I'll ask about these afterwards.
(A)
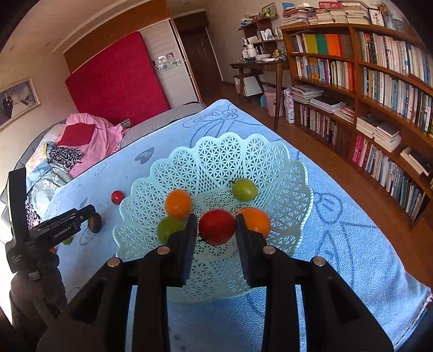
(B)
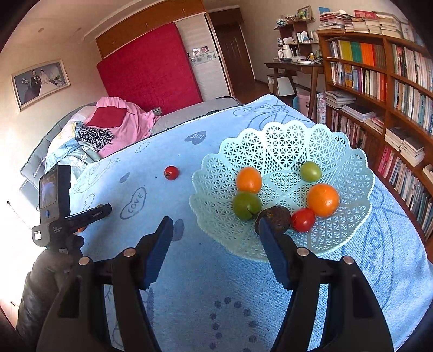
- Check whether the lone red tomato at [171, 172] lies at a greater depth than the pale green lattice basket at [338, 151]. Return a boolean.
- True
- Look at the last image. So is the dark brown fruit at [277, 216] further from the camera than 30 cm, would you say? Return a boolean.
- False
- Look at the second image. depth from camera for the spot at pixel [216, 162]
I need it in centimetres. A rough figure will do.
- ~24 cm.
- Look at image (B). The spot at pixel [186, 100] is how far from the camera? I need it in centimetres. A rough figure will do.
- ~278 cm.
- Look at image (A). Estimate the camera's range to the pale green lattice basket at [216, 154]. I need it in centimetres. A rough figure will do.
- ~24 cm.
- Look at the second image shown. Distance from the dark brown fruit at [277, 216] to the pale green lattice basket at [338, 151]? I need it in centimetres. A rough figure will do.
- ~13 cm.
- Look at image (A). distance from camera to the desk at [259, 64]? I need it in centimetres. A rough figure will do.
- ~139 cm.
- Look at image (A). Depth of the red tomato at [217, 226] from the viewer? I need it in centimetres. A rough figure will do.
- ~11 cm.
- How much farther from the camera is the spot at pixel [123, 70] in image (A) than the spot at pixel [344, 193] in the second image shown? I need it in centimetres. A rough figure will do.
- 200 cm.
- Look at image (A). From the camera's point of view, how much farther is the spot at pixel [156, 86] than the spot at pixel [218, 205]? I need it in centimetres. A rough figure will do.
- ~229 cm.
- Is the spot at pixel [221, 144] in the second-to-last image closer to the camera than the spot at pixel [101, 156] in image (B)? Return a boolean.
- True
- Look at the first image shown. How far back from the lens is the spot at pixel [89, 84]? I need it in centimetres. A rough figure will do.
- ~209 cm.
